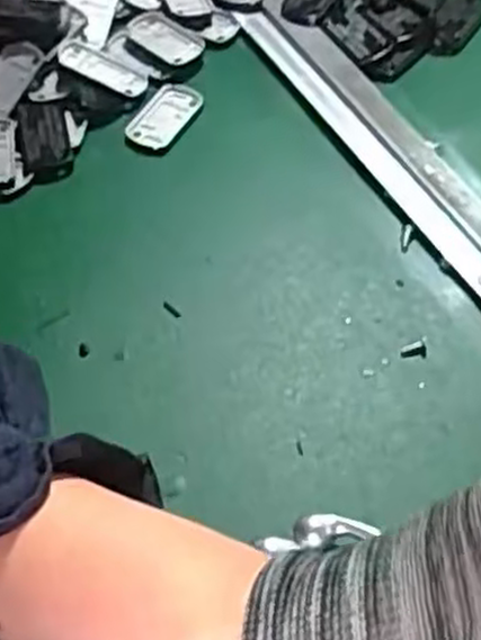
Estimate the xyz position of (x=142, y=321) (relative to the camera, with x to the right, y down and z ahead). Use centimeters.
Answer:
(-5.0, 0.3, 45.9)

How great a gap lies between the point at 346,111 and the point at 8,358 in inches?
11.17

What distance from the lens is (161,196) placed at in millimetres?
513

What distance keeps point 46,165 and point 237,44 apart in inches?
5.94

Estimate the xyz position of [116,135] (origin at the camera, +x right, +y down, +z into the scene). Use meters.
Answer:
(-0.071, -0.105, 0.542)

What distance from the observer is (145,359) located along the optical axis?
44.7cm

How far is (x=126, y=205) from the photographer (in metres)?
0.511

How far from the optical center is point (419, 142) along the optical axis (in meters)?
0.516

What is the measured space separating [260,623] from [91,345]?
0.268 metres

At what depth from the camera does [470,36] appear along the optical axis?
576 millimetres

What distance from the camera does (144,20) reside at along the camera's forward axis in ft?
1.944

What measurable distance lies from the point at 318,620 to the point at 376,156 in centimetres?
35.5

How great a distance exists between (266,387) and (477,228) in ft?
0.494

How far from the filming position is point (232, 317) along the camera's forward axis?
45.5 centimetres

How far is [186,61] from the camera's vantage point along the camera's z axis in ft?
1.890

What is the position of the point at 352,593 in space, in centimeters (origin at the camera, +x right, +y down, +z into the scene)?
(2.7, 6.6, 19.8)

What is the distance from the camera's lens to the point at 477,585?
184 millimetres
